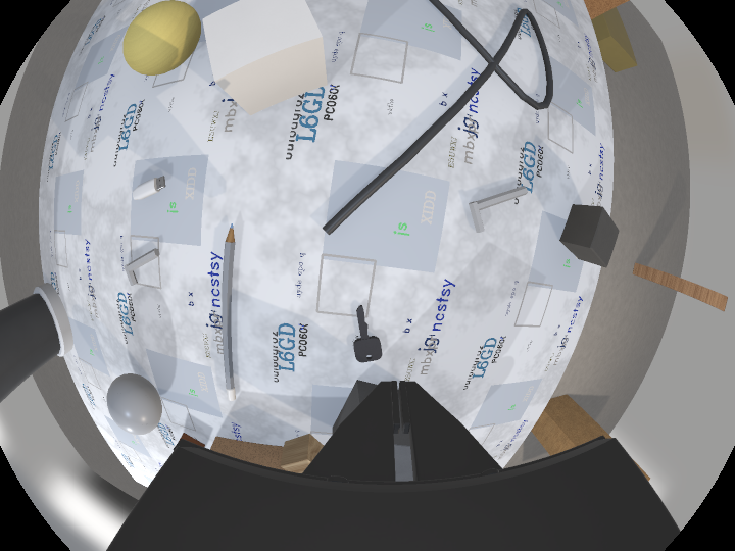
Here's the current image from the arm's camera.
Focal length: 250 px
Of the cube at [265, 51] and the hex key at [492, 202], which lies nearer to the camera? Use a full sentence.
For the cube at [265, 51] versus the hex key at [492, 202], closer to the camera is the cube.
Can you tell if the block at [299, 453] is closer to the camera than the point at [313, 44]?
No
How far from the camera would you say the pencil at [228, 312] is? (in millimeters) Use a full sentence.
Seen from the camera, the pencil at [228, 312] lies at a depth of 145 mm.
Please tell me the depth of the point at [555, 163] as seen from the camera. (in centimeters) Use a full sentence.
The camera is separated from the point at [555, 163] by 14.6 cm.
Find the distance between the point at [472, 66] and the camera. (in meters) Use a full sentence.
From where the picture was taken, the point at [472, 66] is about 0.123 m away.
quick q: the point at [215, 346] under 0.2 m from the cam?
Yes
